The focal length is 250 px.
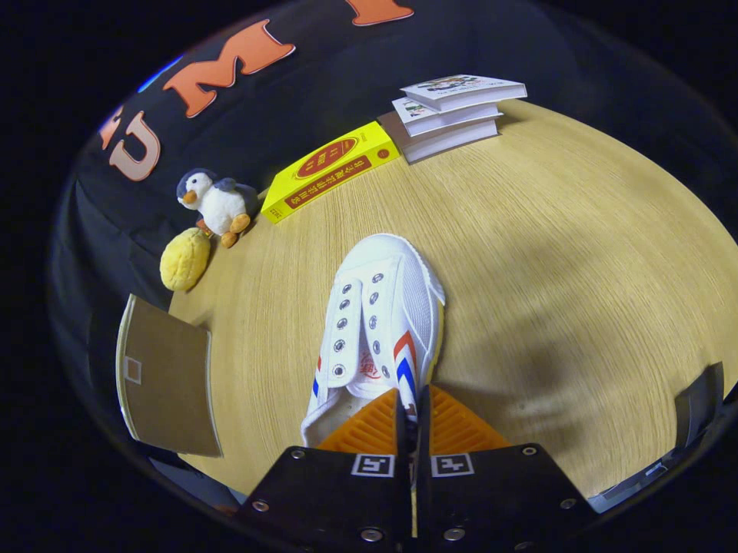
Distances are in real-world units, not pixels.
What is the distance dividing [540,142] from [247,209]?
57.2cm

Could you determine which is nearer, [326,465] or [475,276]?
[326,465]

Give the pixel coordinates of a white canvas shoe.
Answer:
[381, 307]

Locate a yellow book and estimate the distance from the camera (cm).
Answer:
[331, 171], 37.4 cm

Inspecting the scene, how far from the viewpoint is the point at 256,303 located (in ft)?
1.101

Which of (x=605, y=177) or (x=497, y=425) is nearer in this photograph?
(x=497, y=425)

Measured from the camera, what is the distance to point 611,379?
3.93 inches

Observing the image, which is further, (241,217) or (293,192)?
(241,217)

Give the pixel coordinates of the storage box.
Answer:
(166,380)

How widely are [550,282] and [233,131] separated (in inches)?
31.33

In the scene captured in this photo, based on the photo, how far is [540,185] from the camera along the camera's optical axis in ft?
0.716

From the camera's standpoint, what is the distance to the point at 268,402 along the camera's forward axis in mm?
235

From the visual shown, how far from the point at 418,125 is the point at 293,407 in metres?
0.435

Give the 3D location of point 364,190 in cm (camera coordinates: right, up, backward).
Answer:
(-1.0, 14.7, -35.5)

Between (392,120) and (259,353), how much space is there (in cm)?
49.9

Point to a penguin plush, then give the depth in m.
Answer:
(216, 201), 0.451 m

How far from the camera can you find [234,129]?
1.653ft

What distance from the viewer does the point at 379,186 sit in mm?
343

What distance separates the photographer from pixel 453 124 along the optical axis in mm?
289

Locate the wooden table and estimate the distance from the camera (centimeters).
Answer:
(589, 253), 15.8 centimeters

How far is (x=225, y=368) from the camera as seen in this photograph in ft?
1.000

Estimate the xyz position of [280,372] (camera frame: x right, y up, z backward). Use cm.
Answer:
(-10.1, -11.7, -24.8)

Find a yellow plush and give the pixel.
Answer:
(184, 258)
